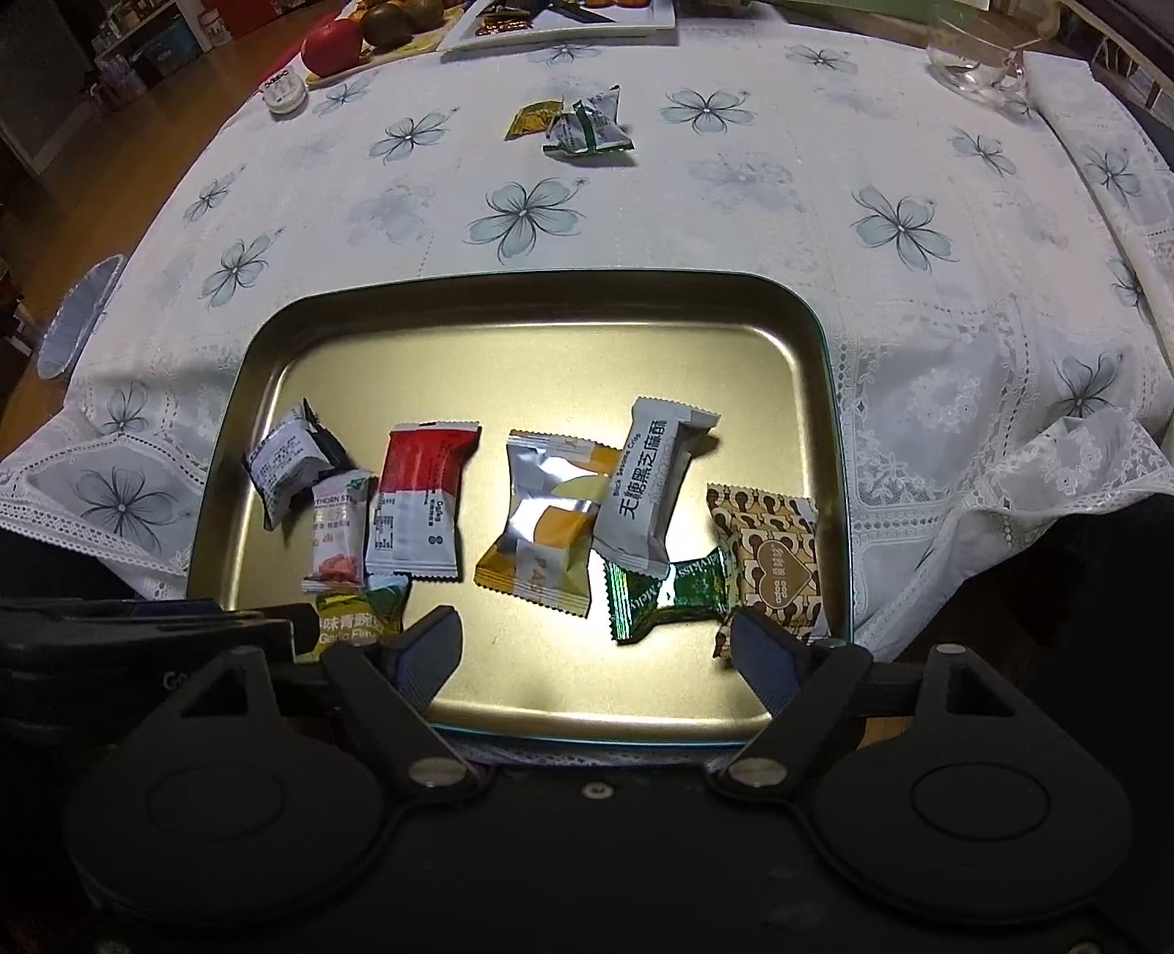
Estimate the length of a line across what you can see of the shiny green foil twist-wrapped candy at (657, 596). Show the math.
Physical span ≈ 4.8 cm
Endpoints: (608, 602), (727, 589)
Apparent span = √((727 - 608)² + (602 - 589)²) = 120 px
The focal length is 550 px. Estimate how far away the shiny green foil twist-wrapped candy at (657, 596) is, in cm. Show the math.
Distance from the camera = focal length × physical span / apparent span = 550 × 4.8 / 120 = 22.0 cm
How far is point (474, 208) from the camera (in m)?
0.334
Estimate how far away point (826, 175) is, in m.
0.318
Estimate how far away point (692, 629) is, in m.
0.221
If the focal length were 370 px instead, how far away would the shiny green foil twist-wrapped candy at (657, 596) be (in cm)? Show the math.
Distance from the camera = focal length × physical span / apparent span = 370 × 4.8 / 120 = 14.8 cm
